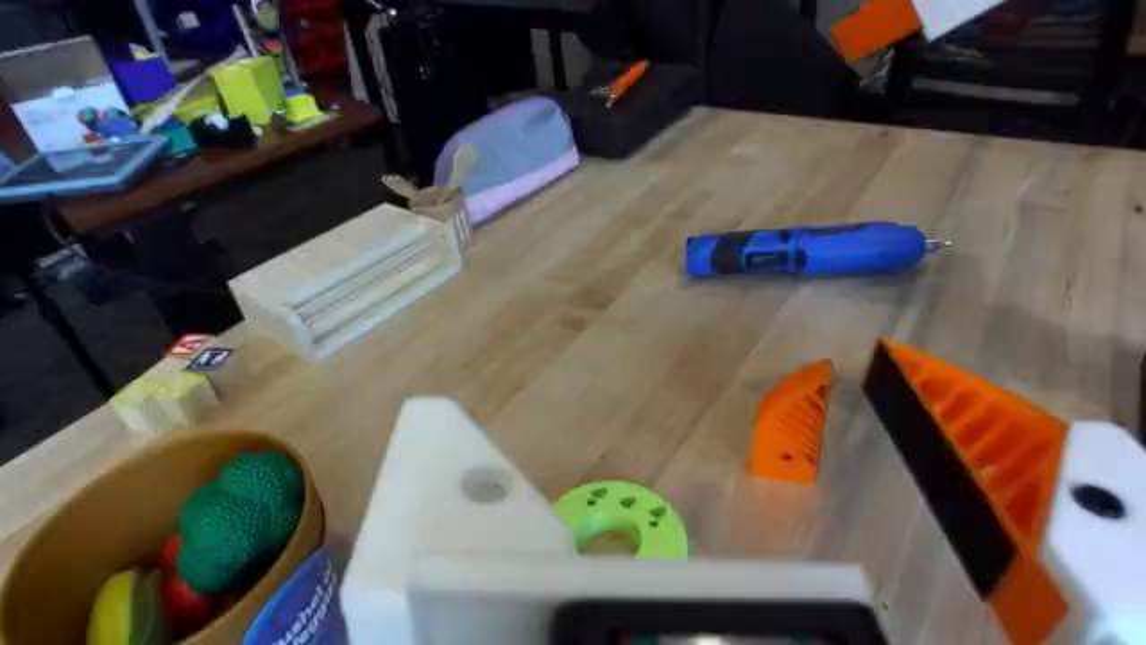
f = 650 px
How much length does the blue screwdriver have?
Options: 9 in | 4 in | 2 in | 18 in
Answer: 9 in
How far is the blue screwdriver seen at [872, 248] from the rounded bright-green toy seen at [606, 507]?
Options: 27 in | 53 in | 13 in | 105 in
Answer: 13 in
Does a 0.8 in opening suffice to grasp the blue screwdriver across its width?
Options: No | Yes
Answer: No
